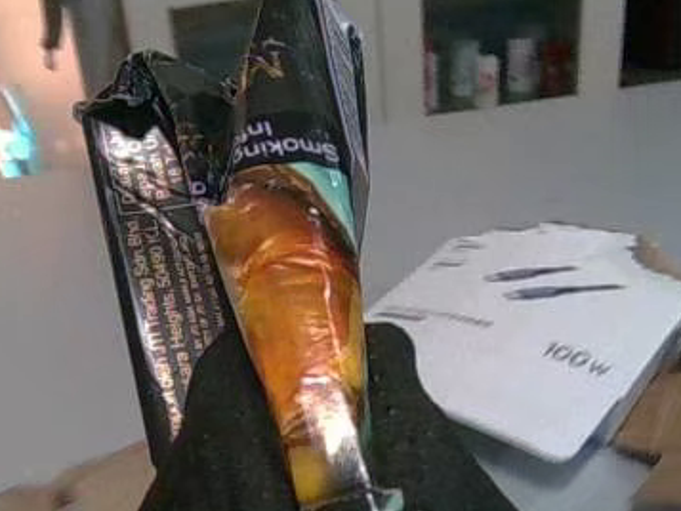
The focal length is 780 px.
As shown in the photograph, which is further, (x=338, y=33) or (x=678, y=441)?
(x=678, y=441)

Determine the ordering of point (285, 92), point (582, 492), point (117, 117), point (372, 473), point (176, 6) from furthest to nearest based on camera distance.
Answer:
point (176, 6) → point (582, 492) → point (117, 117) → point (285, 92) → point (372, 473)

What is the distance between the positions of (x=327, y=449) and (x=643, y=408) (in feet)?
0.672

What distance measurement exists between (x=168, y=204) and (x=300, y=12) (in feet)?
0.117

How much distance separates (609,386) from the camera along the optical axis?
238mm

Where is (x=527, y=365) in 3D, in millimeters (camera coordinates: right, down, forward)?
(58, 35, 251)

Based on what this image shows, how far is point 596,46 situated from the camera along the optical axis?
3.720 feet

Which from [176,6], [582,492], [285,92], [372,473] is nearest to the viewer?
[372,473]

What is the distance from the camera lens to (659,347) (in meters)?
0.252

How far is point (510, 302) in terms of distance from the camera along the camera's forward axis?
284 millimetres

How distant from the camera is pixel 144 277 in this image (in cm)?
11.8

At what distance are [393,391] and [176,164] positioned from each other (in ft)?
0.203

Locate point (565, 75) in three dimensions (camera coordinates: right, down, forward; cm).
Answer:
(31.4, -25.4, 116.1)

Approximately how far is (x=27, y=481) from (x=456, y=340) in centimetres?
15.2

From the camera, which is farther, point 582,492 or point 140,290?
point 582,492

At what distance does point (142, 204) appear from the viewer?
122 mm

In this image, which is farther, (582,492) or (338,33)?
(582,492)

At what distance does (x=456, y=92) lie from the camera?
3.812ft

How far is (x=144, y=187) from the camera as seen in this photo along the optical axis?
12.3 centimetres

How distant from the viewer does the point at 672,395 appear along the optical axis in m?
0.249

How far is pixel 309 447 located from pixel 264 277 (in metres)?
0.019

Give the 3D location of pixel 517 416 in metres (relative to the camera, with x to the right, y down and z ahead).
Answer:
(0.051, 0.047, 0.231)

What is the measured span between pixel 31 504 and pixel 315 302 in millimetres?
190
